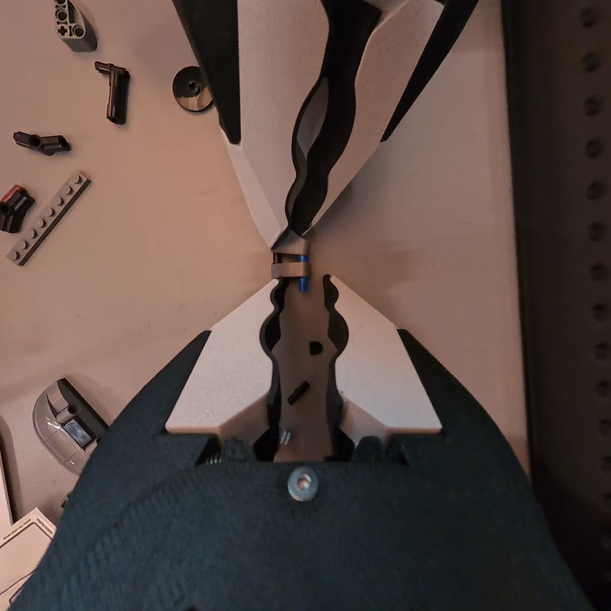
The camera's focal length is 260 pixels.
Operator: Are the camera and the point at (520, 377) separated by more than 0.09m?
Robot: yes
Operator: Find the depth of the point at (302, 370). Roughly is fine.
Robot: roughly 0.16m
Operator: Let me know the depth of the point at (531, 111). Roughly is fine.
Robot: roughly 0.14m
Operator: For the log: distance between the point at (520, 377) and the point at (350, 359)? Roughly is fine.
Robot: roughly 0.15m
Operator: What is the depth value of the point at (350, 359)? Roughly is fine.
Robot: roughly 0.08m
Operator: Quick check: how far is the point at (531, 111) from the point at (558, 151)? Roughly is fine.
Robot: roughly 0.03m
